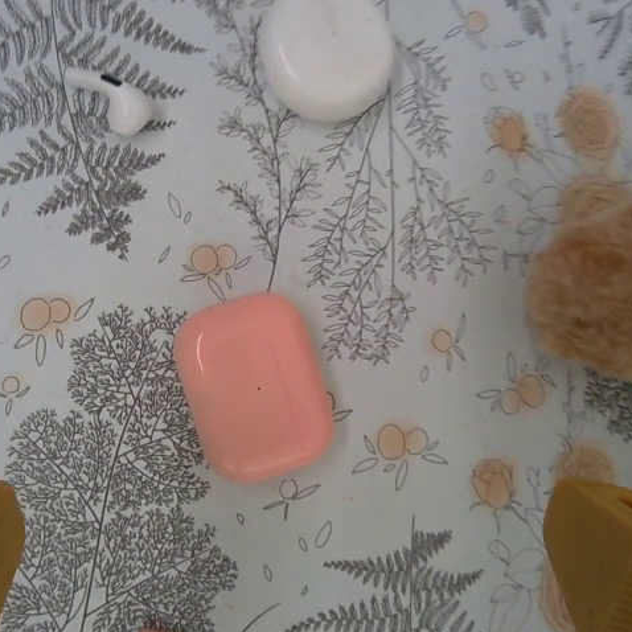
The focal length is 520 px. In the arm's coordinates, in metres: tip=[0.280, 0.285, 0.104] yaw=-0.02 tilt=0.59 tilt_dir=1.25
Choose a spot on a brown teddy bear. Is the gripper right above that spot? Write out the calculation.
Brown teddy bear: pixel (615, 284)
Where the gripper would land: (238, 447)
Error right in the image: about 0.103 m
Error up in the image: about 0.048 m
Image right, in the arm's axes = (cos(yaw), sin(yaw)) = (cos(-0.02), sin(-0.02)) = (1.000, -0.020)
Image up, in the arm's axes = (-sin(yaw), cos(yaw)) = (0.020, 1.000)
Move = error right * image right + error up * image up = 0.103 * (1.000, -0.020) + 0.048 * (0.020, 1.000) = (0.104, 0.046) m
New position = tip + move = (0.280, 0.285) + (0.104, 0.046) = (0.384, 0.331) m
Distance to move = sqrt(0.104^2 + 0.046^2) = 0.114 m
Lined up (within 0.02 m)? 0.114 >= 0.02, so no
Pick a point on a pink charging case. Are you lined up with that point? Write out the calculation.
Pink charging case: pixel (254, 384)
Where the gripper would land: (238, 447)
Error right in the image: about 0.005 m
Error up in the image: about 0.020 m
Image right, in the arm's axes = (cos(yaw), sin(yaw)) = (cos(-0.02), sin(-0.02)) = (1.000, -0.020)
Image up, in the arm's axes = (-sin(yaw), cos(yaw)) = (0.020, 1.000)
Move = error right * image right + error up * image up = 0.005 * (1.000, -0.020) + 0.020 * (0.020, 1.000) = (0.005, 0.020) m
New position = tip + move = (0.280, 0.285) + (0.005, 0.020) = (0.285, 0.305) m
Distance to move = sqrt(0.005^2 + 0.020^2) = 0.021 m
Lined up (within 0.02 m)? 0.021 >= 0.02, so no
